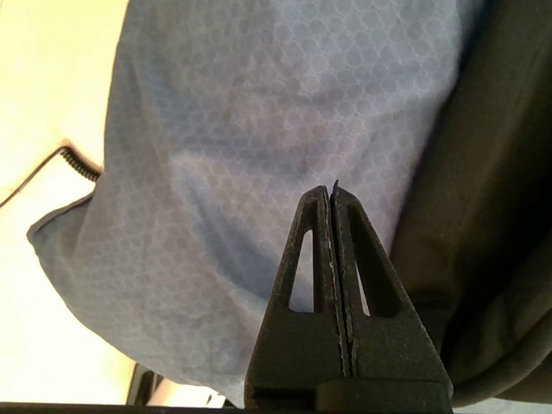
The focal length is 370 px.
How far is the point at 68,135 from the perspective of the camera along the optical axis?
775mm

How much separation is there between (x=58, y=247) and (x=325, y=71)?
0.780 feet

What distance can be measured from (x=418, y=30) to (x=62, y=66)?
0.758 meters

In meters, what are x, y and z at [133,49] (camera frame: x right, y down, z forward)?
(-0.077, -0.085, 0.208)

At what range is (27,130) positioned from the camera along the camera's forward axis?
75.6cm

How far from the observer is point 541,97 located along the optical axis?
160 mm

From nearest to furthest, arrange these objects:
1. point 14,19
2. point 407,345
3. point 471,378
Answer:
point 407,345, point 471,378, point 14,19

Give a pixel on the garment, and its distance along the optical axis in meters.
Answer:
(531, 172), 0.176 meters

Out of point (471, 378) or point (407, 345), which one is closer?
point (407, 345)

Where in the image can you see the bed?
(272, 85)

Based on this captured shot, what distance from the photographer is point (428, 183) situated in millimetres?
178

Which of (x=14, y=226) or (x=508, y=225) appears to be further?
(x=14, y=226)

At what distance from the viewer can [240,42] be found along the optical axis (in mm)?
171

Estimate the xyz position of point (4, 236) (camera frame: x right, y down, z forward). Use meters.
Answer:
(-0.570, 0.063, 0.812)

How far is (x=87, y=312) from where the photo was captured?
0.259 m

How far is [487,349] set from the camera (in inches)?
6.22

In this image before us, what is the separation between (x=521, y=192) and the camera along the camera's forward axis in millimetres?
178

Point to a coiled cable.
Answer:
(71, 161)
